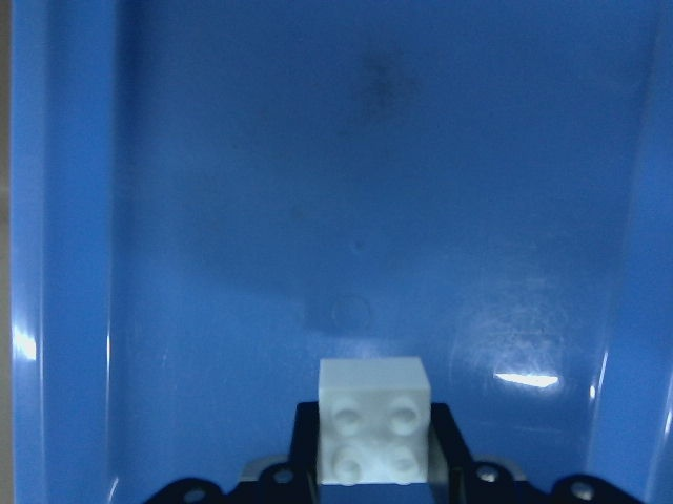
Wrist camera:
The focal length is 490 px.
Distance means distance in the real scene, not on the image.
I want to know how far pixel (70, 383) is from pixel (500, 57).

22.3 cm.

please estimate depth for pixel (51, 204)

18.7 cm.

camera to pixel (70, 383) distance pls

20.6 cm.

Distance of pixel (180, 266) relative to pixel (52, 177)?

6.0 cm.

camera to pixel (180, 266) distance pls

21.5 cm.

